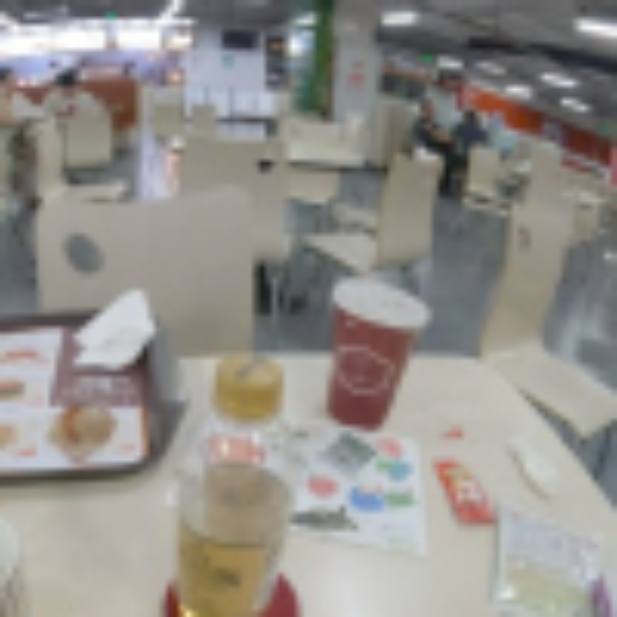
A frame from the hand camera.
| which nearer the spot at (595, 367) vs the cup located at (373, 348) | The cup located at (373, 348) |
| measured depth of the bottle located at (231, 509) | 0.2 m |
| the spot at (77, 46) → the cup located at (373, 348) length | 7.1 m |
| depth to the spot at (194, 27) | 6.4 m |
| more distant of the spot at (434, 132) / the spot at (391, 385) | The spot at (434, 132) |
| closest between the spot at (77, 46) and the spot at (533, 120) | The spot at (77, 46) |
